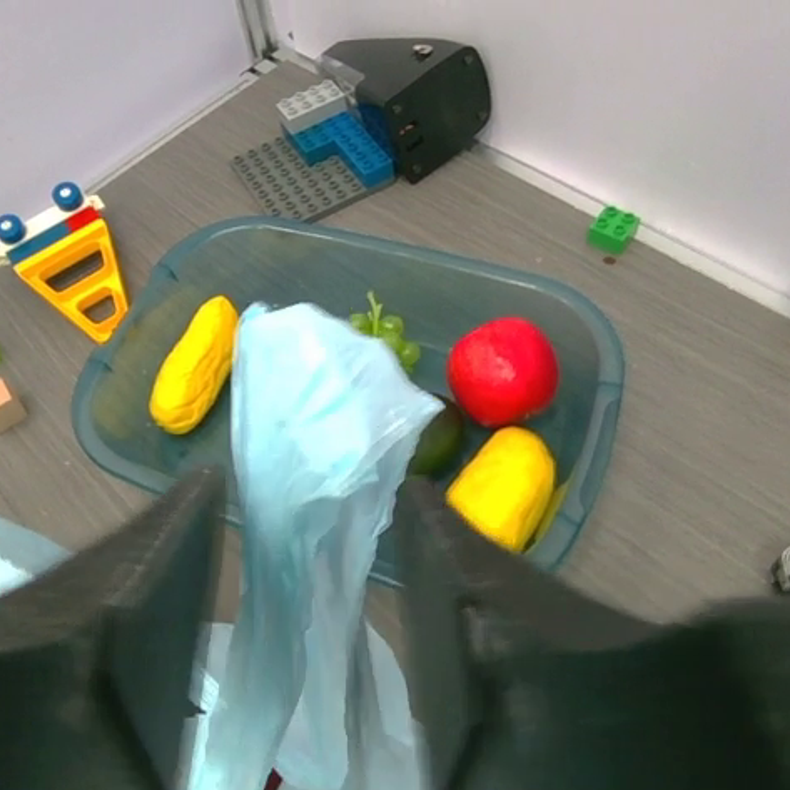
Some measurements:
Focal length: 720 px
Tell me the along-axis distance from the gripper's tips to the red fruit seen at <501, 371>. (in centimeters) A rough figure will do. approximately 25 centimeters
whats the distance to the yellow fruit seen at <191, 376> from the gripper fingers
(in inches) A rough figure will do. approximately 17 inches
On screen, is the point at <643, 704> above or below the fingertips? below
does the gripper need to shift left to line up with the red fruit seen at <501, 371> no
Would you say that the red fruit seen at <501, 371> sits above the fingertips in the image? yes
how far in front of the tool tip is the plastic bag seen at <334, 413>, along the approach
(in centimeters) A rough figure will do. approximately 1 centimeter
